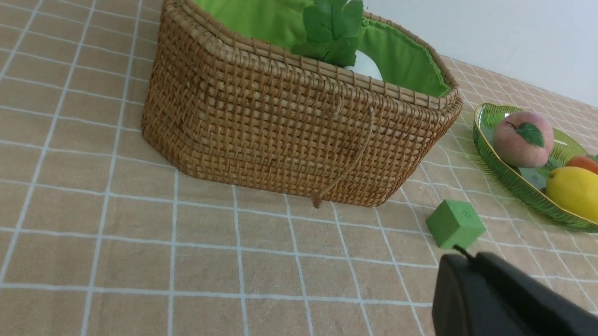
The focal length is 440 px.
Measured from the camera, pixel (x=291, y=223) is 36 cm away.
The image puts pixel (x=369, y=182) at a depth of 38 cm.
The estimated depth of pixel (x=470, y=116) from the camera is 67 cm.
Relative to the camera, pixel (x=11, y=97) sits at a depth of 36 cm.
